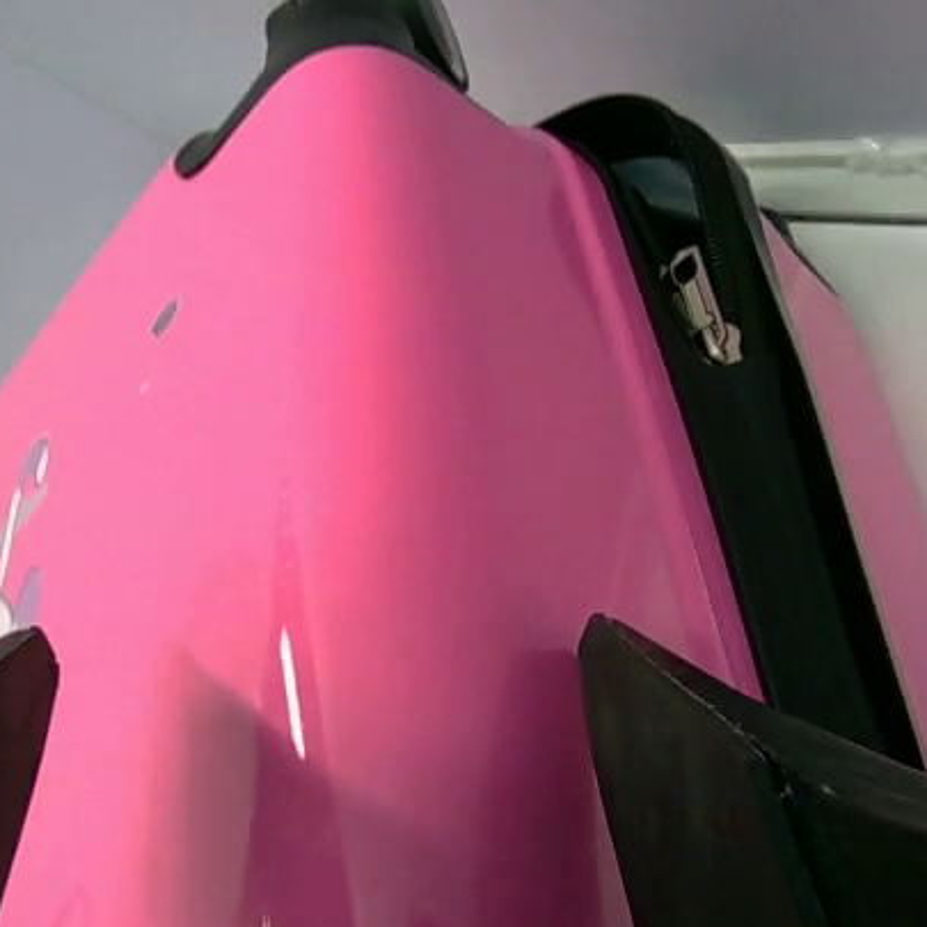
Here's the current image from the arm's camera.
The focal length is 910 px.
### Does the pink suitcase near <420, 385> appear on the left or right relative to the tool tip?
Hmm, right.

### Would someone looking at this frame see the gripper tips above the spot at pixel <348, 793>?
Yes.

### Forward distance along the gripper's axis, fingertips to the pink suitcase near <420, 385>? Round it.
0.06 m forward.

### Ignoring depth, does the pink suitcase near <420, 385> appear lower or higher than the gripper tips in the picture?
The pink suitcase near <420, 385> is higher in the picture.

